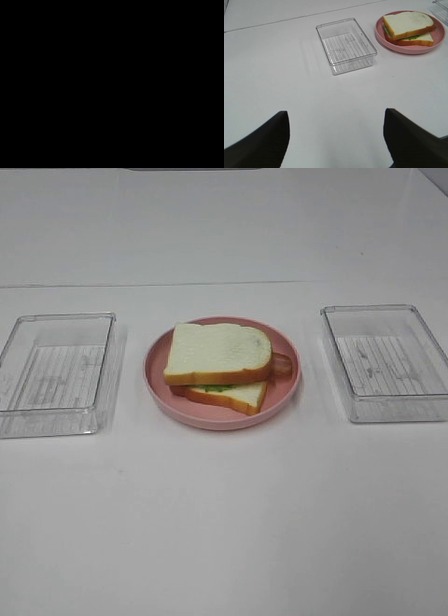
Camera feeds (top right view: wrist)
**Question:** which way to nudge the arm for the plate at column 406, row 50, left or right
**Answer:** The answer is right.

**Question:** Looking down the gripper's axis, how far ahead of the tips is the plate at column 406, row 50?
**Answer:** 386 millimetres from the fingertips.

